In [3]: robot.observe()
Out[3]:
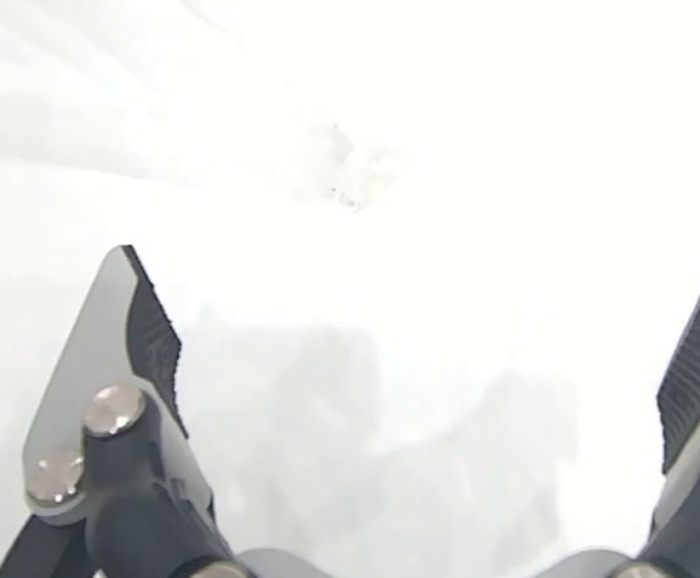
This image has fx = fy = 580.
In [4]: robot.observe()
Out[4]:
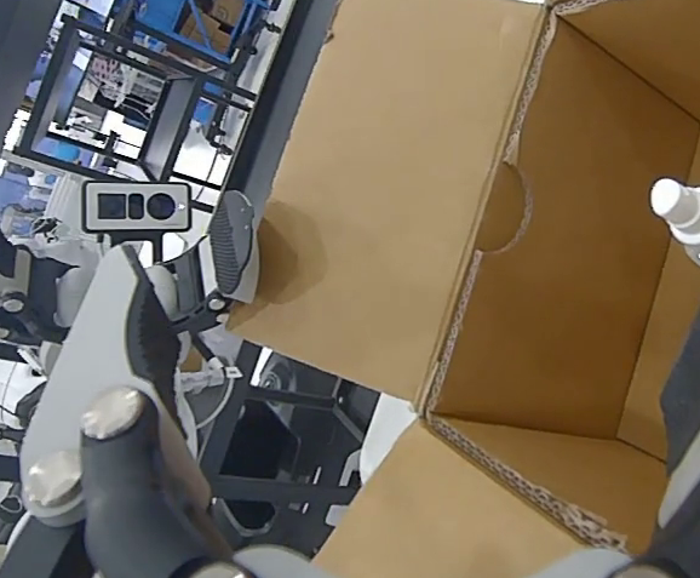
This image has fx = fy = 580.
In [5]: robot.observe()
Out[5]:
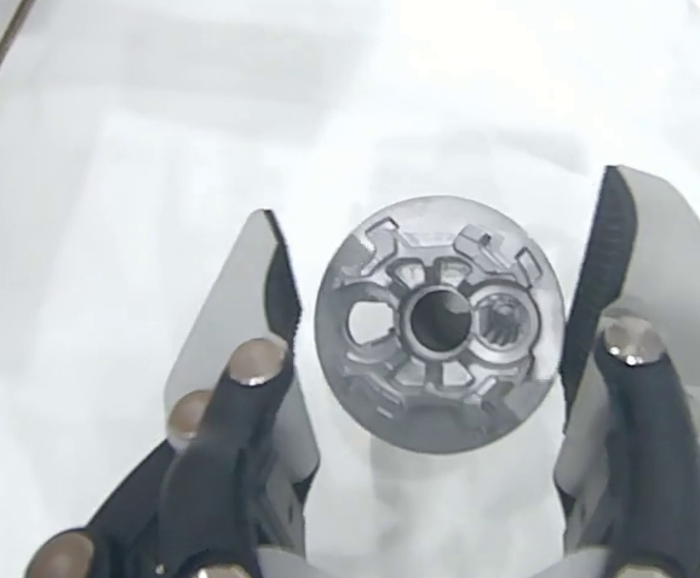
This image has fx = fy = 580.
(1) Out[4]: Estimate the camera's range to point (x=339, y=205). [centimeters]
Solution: 31.5 cm.
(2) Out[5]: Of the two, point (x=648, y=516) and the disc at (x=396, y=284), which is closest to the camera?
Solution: Point (x=648, y=516).
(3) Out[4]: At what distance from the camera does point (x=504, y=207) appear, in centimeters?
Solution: 30.1 cm.
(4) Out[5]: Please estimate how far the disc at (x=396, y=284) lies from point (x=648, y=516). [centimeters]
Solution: 5.9 cm.
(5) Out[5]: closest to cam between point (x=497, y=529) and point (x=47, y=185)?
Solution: Point (x=497, y=529).
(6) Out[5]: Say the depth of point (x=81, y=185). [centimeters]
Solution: 23.8 cm.
